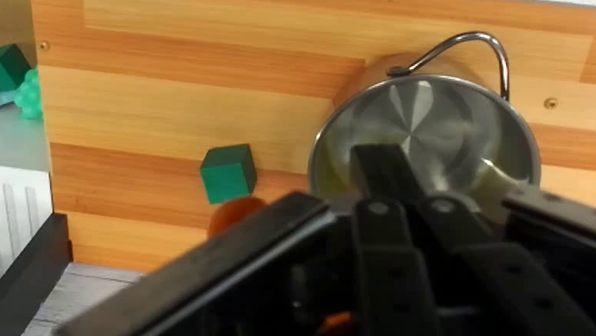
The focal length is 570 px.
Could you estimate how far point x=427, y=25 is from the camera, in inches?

Roughly 13.2 inches from the viewpoint.

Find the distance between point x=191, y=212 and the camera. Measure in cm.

Roughly 42.3 centimetres from the viewpoint.

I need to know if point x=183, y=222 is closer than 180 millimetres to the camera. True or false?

False.

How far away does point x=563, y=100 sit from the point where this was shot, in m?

Maybe 0.351 metres.

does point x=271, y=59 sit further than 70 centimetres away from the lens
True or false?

False.

